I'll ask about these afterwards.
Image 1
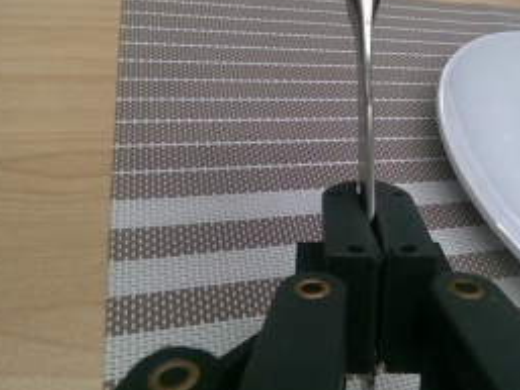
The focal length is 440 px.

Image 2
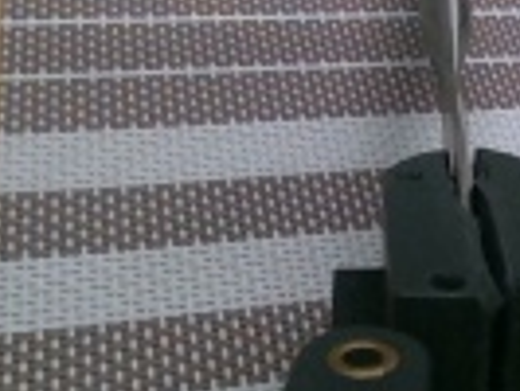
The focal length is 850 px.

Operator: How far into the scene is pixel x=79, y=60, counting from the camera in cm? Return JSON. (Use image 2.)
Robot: {"value_cm": 14.6}
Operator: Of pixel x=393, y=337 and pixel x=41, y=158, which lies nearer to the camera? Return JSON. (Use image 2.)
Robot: {"value": "pixel x=393, y=337"}
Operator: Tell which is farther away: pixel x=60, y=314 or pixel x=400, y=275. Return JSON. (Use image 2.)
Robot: {"value": "pixel x=60, y=314"}
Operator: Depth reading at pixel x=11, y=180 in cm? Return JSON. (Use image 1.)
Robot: {"value_cm": 14.9}
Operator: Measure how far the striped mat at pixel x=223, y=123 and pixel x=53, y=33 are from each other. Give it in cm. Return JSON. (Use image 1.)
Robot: {"value_cm": 8.8}
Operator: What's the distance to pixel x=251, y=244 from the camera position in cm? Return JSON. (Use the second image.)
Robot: {"value_cm": 12.8}
